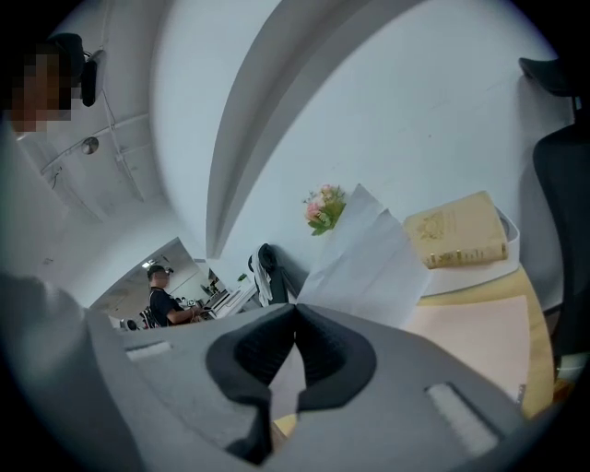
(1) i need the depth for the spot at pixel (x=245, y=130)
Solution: About 50.1cm
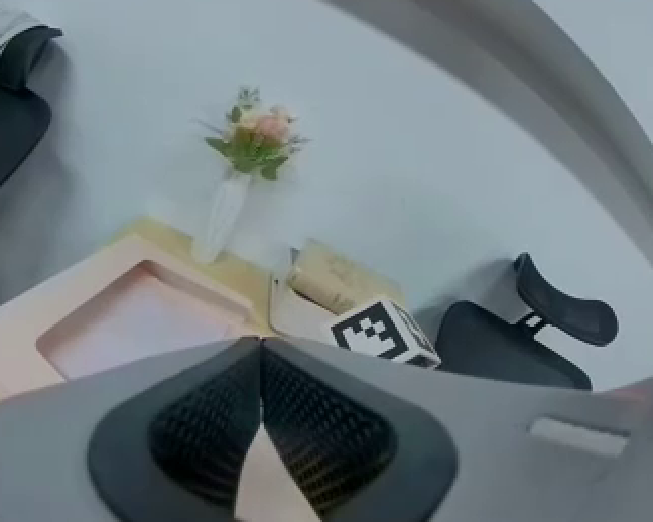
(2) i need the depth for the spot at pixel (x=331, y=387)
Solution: About 8.3cm
